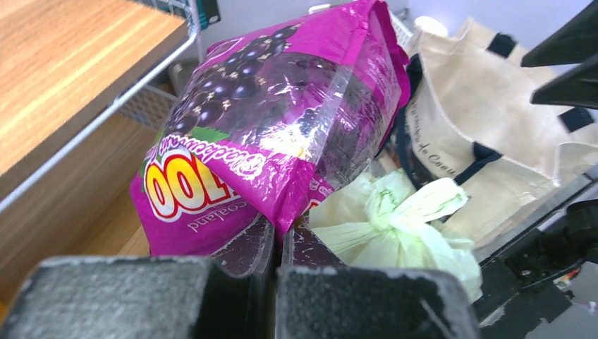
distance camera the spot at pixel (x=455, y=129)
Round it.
39 cm
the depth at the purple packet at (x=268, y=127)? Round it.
12 cm
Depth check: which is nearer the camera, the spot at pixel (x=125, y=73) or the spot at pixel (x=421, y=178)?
the spot at pixel (x=125, y=73)
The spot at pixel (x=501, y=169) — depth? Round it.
38 cm
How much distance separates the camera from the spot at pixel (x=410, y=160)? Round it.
49 cm
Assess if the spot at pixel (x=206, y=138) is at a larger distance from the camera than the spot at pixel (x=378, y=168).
no
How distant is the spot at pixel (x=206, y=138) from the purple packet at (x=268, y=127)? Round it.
3 cm
